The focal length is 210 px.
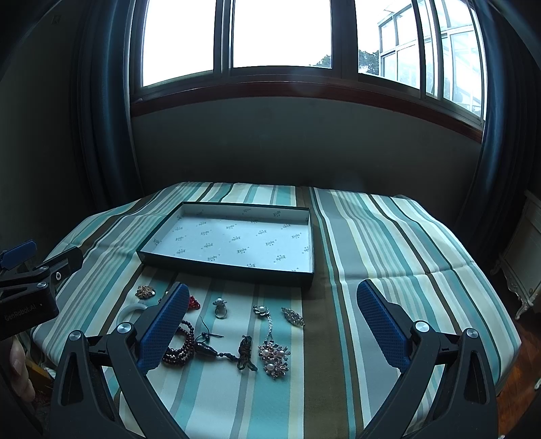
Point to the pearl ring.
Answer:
[219, 307]

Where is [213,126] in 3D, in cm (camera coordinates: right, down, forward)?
(-26.7, -44.8, 82.9)

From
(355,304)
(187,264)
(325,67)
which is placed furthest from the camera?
(325,67)

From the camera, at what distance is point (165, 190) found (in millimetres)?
710

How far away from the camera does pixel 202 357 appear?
214mm

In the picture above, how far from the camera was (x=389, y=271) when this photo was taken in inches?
13.42

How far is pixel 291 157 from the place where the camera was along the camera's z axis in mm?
884

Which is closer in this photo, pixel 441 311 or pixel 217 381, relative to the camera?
pixel 217 381

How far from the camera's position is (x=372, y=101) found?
0.70 metres

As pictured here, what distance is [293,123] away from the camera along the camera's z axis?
0.80 metres

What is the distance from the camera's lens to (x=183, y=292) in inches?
4.00

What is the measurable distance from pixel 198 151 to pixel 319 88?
61.5cm

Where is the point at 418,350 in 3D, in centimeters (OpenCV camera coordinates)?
(5.2, 4.5, 5.1)

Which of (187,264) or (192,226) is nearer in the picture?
(187,264)

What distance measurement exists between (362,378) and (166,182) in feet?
3.74

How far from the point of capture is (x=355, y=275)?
33.8 centimetres

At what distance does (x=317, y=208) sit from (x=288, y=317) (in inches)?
14.78

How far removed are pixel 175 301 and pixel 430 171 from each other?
118.3 centimetres

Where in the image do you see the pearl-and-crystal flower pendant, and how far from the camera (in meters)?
(273, 357), 0.210 meters
